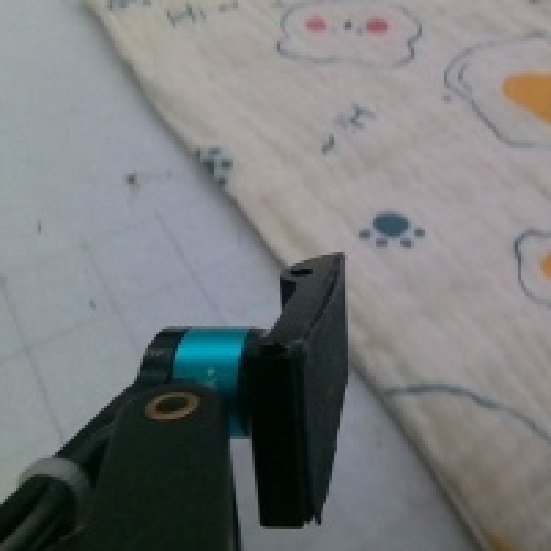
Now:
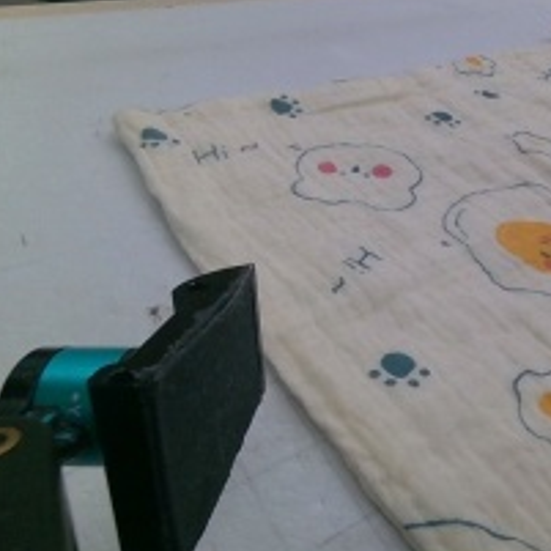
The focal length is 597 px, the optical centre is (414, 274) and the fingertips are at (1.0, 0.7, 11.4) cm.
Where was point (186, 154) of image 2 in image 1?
[159, 16]
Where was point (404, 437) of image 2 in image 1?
[392, 299]
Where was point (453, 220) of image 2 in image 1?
[456, 75]
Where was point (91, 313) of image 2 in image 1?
[66, 183]
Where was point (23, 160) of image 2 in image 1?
out of view
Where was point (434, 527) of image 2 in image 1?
[416, 393]
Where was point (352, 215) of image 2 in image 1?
[343, 72]
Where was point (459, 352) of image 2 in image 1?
[457, 211]
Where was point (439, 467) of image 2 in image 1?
[428, 331]
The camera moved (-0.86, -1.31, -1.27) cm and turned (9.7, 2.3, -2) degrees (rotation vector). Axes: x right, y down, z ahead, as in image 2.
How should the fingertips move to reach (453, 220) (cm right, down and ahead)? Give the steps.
In image 1: (456, 75)
Lens distortion: small
Corrected for the turn = (456, 75) rotated by (-9.7, -2.3, 2) degrees = (436, 184)
Shift in y = 184 - 220 = -36 px
Pixels from centre = 184 - 274 = -90 px
Depth = (focal length * move down - pixels from centre * move ahead) / shift = (597 * (-1.31) - (-90) * (-1.27)) / (-36) = (-782.07 - 114.3) / (-36) = -896.37 / (-36) = 24.9 cm
Right of the camera = (x - centre x) * depth / focal length = (453 - 414) * 24.9 / 597 = 1.6 cm
Down from the camera = (y - centre y) * depth / focal length = (220 - 274) * 24.9 / 597 = -2.3 cm
Offset = (right, down, depth) - fingertips = (1.6, -2.3, 24.9) - (1.0, 0.7, 11.4) = (0.6, -3.0, 13.5) cm
Between the fingers? no
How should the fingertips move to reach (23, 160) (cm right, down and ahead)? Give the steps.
In image 1: out of view, so can't triangulate
Depth by eye: about 23.2 cm
Right of the camera: about -15.4 cm
Down from the camera: about -4.5 cm
Offset = (right, down, depth) - fingertips = (-15.4, -4.5, 23.2) - (1.0, 0.7, 11.4) = (-16.4, -5.2, 11.8) cm
Between the fingers? no
